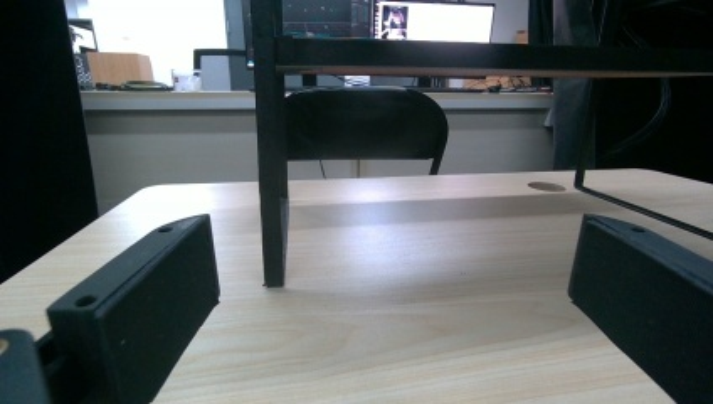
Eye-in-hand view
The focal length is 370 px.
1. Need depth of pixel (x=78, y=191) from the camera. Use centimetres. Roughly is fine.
114
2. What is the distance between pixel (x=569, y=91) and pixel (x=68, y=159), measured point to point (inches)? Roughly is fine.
68
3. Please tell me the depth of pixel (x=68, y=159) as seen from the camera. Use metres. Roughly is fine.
1.12
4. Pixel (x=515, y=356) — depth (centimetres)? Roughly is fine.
21
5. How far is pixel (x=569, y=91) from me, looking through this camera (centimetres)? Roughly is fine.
137
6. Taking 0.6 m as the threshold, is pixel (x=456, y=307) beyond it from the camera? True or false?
False
